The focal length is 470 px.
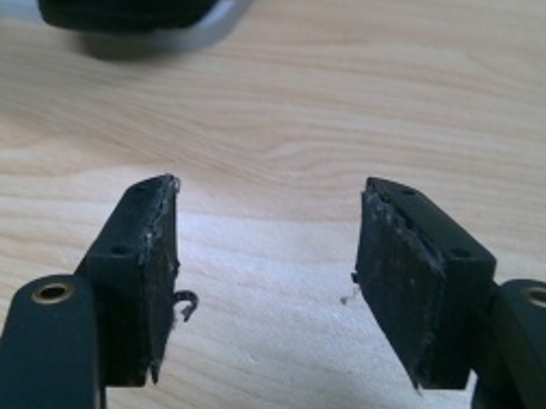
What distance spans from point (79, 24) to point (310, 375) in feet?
0.566

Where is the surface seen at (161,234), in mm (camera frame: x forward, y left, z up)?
(88, 21, -6)

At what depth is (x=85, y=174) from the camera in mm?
184

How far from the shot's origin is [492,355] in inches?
2.90

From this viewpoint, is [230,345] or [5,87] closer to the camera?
[230,345]

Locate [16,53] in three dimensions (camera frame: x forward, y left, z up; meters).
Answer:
(0.237, 0.136, 0.081)

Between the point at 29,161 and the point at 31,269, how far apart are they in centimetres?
5.5

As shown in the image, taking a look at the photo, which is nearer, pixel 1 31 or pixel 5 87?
pixel 5 87

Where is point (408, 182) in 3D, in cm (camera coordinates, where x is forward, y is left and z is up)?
(17.4, -4.8, 0.8)

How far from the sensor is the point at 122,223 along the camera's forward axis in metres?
0.083

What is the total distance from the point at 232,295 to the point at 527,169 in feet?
0.374

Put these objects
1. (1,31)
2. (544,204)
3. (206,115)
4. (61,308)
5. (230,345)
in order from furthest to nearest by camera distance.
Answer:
(1,31) → (206,115) → (544,204) → (230,345) → (61,308)

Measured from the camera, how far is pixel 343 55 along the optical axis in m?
0.219

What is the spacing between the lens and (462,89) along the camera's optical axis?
0.661 ft

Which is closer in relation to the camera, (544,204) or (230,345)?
(230,345)

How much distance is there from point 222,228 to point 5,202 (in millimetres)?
89

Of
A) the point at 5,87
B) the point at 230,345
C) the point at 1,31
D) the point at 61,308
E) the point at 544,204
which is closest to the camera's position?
the point at 61,308

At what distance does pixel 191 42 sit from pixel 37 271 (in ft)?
0.426

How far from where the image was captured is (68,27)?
203 mm

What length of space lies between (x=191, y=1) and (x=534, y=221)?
164 millimetres

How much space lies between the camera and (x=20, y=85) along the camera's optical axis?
0.220 m

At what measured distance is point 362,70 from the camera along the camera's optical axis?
0.212 meters

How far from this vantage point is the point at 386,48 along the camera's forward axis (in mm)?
220
